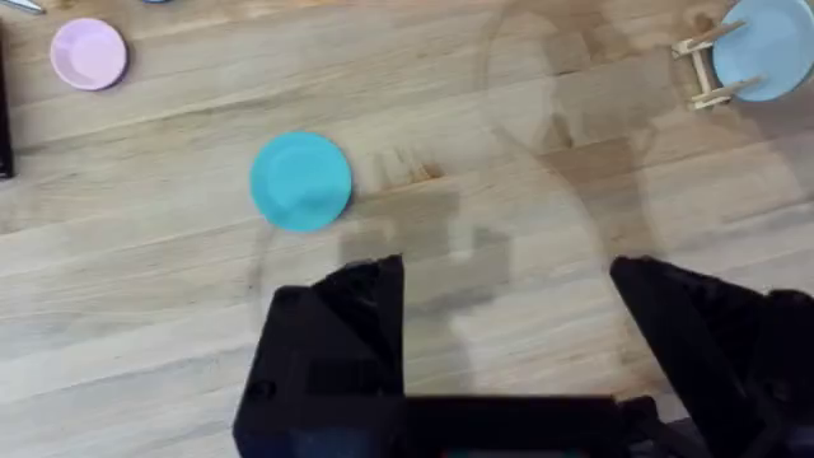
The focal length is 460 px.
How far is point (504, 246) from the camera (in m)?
0.559
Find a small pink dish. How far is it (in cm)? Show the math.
Position in the image: (89, 54)
Opposite edges: (50, 54), (129, 54)
Size in pixels = 129 - 50 = 79 px
Physical size ≈ 8.4 cm
Distance = focal length × physical size / size in pixels = 460 × 8.4 / 79 = 48.9 cm
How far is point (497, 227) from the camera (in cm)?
55.9
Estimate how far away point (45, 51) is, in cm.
52.4
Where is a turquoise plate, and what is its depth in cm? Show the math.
Position in the image: (300, 181)
Opposite edges: (249, 181), (351, 181)
Size in pixels = 351 - 249 = 102 px
Physical size ≈ 11.7 cm
Distance = focal length × physical size / size in pixels = 460 × 11.7 / 102 = 52.8 cm
